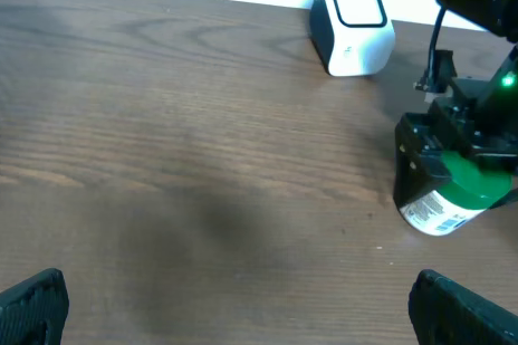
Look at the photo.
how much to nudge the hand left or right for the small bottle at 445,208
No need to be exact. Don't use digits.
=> Right by one hundred ninety-two millimetres
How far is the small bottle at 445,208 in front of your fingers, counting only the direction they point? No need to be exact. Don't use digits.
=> Two hundred eight millimetres
